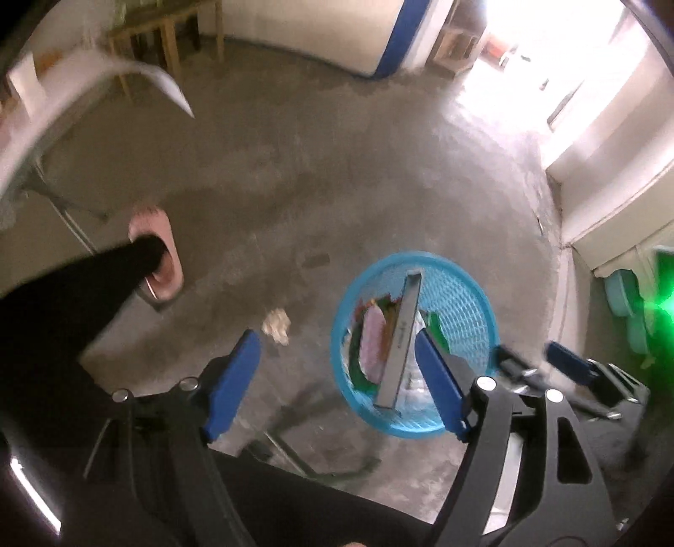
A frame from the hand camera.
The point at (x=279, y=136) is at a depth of 71.7 cm.
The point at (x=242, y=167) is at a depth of 64.7 cm.
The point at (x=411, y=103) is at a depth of 93.0 cm.
